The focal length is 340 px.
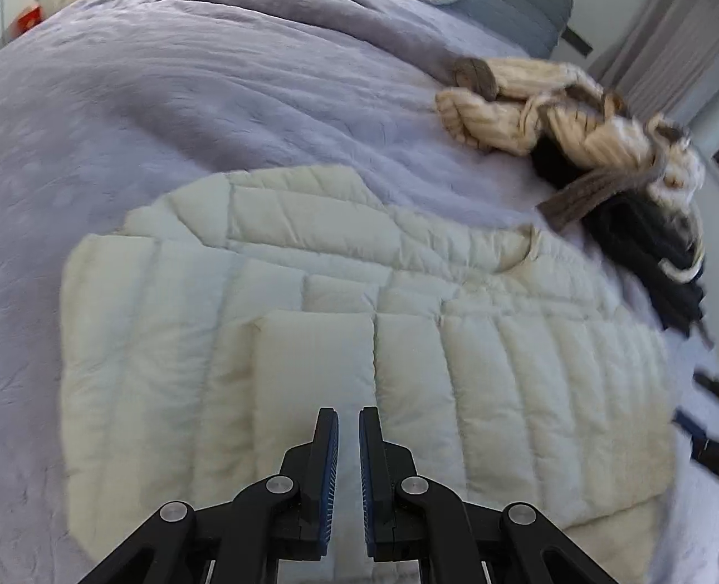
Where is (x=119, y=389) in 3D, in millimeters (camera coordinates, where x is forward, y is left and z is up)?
(117, 103, -39)

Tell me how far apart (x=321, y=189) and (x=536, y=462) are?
208mm

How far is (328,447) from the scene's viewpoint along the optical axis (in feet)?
0.296

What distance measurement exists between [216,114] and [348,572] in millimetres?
336

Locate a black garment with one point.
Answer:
(652, 249)

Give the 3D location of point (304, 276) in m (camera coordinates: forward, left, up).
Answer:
(0.180, 0.029, 0.008)

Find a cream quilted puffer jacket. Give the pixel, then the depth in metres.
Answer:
(402, 350), 0.168 metres

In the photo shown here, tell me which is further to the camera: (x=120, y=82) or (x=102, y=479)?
(x=120, y=82)

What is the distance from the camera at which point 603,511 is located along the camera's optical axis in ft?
0.451

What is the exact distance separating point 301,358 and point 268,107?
9.84 inches

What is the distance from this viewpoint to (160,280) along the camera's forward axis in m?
0.146

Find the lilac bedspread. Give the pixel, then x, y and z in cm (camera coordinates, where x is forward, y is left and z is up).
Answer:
[96, 171], at (20.1, 20.4, 10.2)

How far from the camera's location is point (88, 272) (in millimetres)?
132

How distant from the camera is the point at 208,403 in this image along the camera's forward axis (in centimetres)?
13.3

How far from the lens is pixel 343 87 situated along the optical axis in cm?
38.7

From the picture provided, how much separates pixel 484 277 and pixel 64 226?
0.988ft

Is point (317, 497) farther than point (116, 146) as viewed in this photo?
No

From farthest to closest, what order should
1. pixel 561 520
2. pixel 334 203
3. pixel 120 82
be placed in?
1. pixel 120 82
2. pixel 334 203
3. pixel 561 520

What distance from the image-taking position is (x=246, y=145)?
0.251 m

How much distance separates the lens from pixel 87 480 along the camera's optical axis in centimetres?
9.3
